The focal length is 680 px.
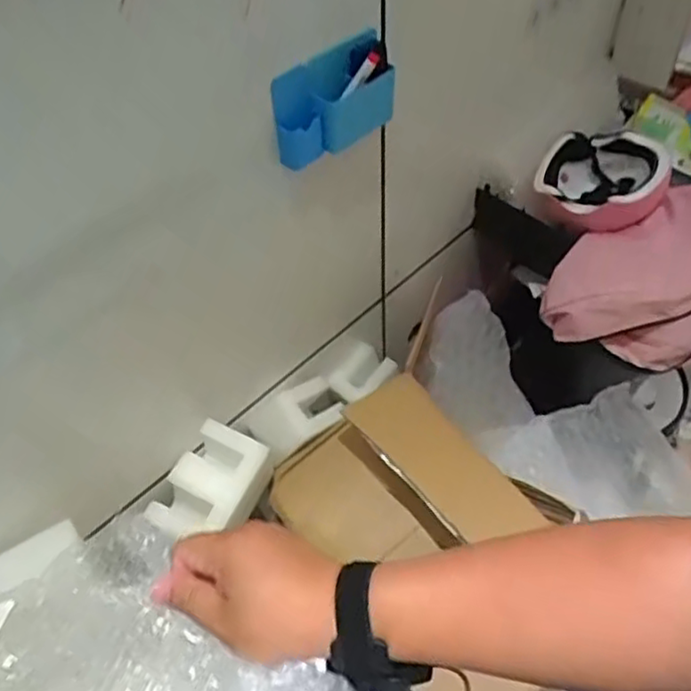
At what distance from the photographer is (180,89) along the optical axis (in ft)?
2.824

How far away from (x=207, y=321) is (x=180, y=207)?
0.665 ft

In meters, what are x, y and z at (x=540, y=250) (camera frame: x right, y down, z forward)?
(0.364, -0.177, 1.279)

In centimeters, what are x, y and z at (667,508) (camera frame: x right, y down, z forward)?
(63.3, 32.0, 134.4)

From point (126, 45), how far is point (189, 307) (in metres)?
0.400

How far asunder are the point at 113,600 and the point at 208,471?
568 mm

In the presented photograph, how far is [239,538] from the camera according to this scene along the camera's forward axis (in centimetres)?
43.9

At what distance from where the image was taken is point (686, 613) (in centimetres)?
34.4

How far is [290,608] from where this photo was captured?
16.62 inches

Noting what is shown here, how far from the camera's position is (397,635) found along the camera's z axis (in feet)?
1.318

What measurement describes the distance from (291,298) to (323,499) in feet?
1.025

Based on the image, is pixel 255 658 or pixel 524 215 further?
pixel 524 215

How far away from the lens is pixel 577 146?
1.204 metres

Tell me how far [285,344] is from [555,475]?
587 mm

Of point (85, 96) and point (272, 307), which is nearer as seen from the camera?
point (85, 96)

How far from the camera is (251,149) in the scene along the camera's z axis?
879 mm

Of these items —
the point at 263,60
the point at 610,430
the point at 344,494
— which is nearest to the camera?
the point at 263,60

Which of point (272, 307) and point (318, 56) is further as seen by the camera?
point (272, 307)

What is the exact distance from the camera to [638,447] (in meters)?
1.384

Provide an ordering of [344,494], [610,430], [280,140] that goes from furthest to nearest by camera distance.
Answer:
[610,430]
[344,494]
[280,140]

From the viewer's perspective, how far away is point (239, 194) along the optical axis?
95.0 cm

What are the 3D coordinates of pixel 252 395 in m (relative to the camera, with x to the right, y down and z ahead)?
(-0.163, 0.088, 1.199)

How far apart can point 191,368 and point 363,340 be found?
1.037 ft
